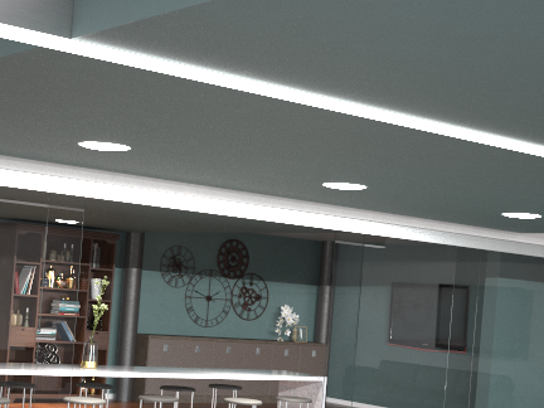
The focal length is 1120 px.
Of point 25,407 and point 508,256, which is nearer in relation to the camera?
point 25,407

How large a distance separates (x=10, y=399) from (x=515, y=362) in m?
4.51

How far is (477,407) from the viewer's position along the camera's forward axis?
8.79 meters

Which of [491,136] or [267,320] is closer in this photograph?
[491,136]

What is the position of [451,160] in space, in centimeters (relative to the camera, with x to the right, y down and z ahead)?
(79, -19, 502)

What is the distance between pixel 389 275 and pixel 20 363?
301 centimetres

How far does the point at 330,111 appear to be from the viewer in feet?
13.1

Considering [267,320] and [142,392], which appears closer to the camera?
[142,392]

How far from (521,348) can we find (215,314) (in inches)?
236

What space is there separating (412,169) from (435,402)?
3522mm

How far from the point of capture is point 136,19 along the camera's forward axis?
2853 millimetres

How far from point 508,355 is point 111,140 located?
493 centimetres

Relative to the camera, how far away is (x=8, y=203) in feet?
20.4

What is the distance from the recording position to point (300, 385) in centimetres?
1026

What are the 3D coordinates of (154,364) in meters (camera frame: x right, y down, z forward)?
(-1.42, 1.94, 13.33)

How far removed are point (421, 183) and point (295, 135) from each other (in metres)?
1.56

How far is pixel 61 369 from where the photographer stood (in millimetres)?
6429

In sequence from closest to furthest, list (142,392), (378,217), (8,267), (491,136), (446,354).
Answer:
(491,136), (8,267), (378,217), (446,354), (142,392)

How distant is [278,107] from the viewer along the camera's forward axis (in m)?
3.97

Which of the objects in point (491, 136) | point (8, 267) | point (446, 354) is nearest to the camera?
point (491, 136)

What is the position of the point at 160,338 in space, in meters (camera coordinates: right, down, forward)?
(-1.35, 1.62, 13.40)

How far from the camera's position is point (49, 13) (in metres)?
3.07

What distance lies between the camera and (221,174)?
625 centimetres
